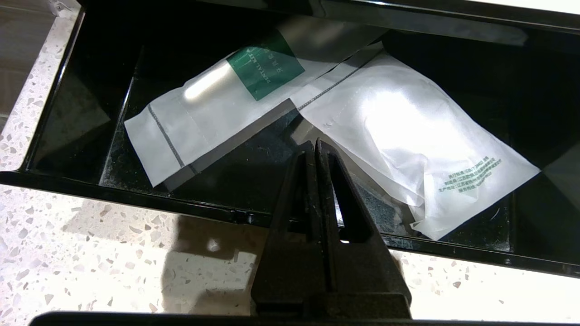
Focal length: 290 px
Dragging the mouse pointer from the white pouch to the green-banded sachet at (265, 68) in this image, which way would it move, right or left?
left
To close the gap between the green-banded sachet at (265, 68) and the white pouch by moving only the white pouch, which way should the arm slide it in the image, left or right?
left
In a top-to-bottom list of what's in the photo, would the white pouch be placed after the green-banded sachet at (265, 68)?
yes
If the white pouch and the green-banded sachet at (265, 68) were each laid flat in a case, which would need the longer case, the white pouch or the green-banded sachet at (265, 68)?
the white pouch
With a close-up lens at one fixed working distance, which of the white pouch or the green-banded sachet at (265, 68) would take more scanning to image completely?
the white pouch
